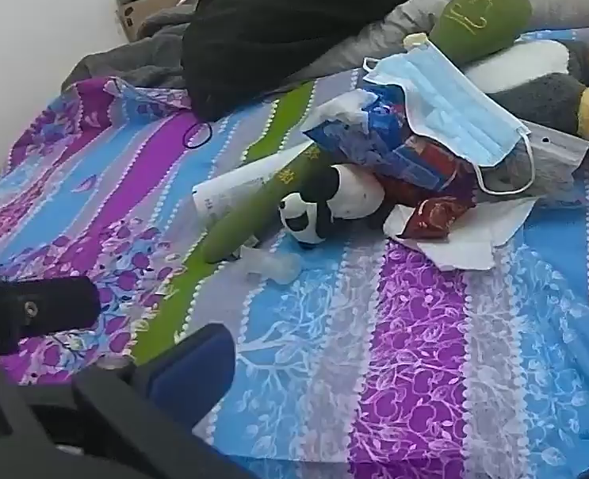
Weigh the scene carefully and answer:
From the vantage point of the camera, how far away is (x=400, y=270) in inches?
20.11

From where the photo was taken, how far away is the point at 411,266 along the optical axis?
1.670ft

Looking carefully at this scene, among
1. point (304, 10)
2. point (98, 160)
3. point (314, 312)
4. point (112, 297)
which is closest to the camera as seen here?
point (314, 312)

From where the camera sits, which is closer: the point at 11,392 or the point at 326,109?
the point at 11,392

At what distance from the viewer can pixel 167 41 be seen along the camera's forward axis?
1163 mm

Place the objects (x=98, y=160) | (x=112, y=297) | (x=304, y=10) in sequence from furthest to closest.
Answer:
(x=98, y=160) → (x=304, y=10) → (x=112, y=297)

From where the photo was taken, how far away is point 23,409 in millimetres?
78

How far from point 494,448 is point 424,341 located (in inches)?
4.35

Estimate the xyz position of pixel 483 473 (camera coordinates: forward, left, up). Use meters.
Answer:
(0.336, -0.111, -0.149)

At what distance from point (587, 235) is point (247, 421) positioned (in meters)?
0.33

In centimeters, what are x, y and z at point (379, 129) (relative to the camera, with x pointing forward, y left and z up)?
(52.8, -7.6, 10.0)

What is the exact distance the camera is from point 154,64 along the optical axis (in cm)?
114.4

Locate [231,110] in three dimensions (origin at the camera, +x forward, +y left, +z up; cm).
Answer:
(90.0, 10.1, 19.7)

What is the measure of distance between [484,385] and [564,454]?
80 millimetres

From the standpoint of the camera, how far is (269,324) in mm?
501

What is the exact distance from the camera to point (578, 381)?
0.35 meters

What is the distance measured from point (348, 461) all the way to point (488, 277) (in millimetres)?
194

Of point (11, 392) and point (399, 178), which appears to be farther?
point (399, 178)

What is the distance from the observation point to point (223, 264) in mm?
615

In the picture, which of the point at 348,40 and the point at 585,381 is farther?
the point at 348,40

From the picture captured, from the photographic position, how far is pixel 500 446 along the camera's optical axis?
0.35 metres

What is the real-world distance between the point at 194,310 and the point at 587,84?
17.91 inches

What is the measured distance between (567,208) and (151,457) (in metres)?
0.51
